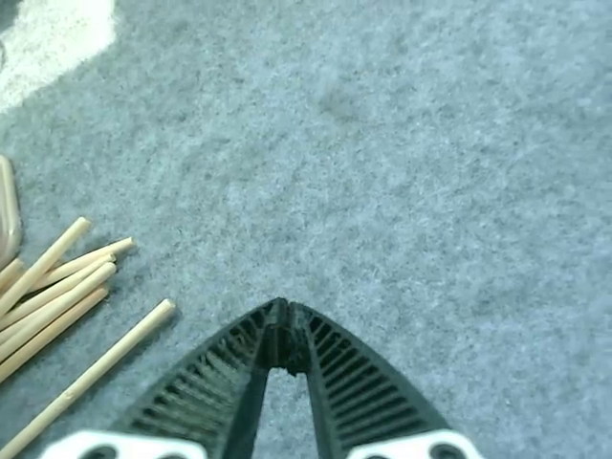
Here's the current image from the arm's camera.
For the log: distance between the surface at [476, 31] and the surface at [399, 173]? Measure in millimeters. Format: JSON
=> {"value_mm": 75}
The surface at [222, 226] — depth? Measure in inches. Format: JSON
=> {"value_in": 7.3}
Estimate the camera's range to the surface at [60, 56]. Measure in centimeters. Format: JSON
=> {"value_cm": 25.0}
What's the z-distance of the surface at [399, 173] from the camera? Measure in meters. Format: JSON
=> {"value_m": 0.175}
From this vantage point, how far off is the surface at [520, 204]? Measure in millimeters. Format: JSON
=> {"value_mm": 159}
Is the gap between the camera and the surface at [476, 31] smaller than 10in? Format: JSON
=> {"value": true}
